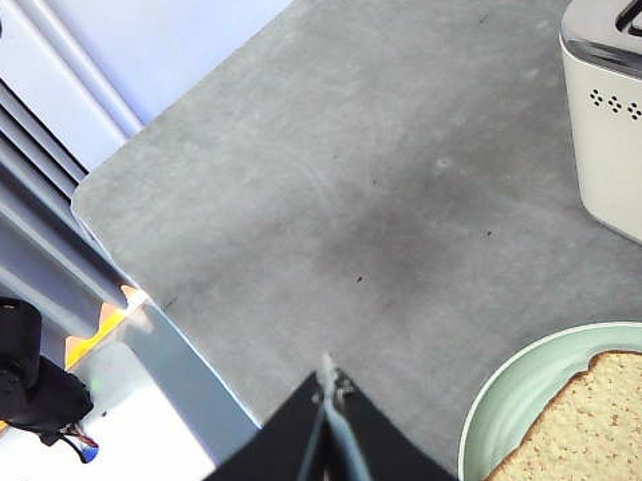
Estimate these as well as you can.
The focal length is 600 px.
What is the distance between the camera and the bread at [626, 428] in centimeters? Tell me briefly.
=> Looks like 36.3 cm.
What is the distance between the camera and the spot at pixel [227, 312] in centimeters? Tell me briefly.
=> Looks like 58.6 cm.
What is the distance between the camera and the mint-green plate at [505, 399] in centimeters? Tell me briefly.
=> Looks like 41.4 cm.
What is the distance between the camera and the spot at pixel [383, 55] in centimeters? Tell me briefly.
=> Looks like 75.1 cm.
